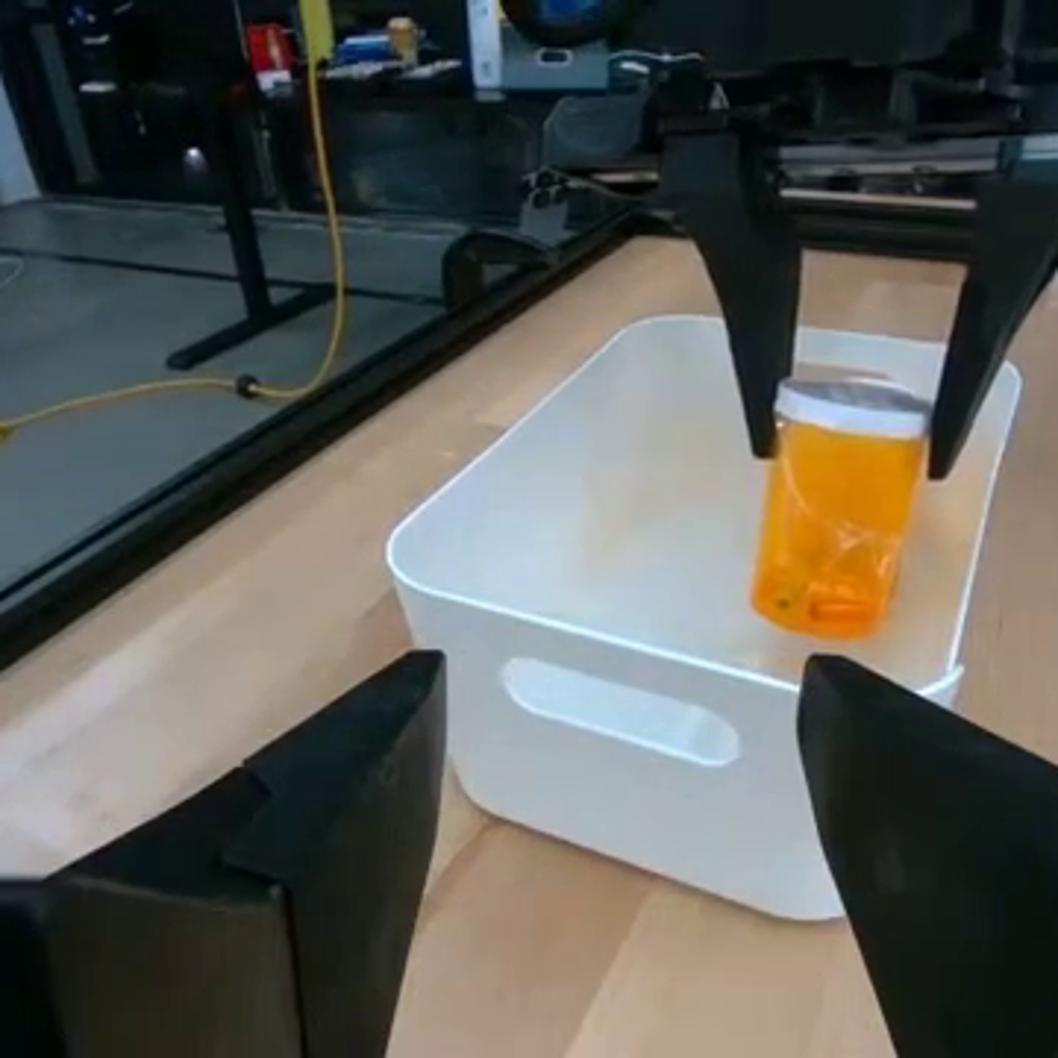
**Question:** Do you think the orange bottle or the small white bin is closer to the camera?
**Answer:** The small white bin

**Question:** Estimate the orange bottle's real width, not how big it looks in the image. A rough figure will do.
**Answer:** Approx. 0.04 m

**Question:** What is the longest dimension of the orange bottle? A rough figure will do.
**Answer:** Approx. 0.07 m

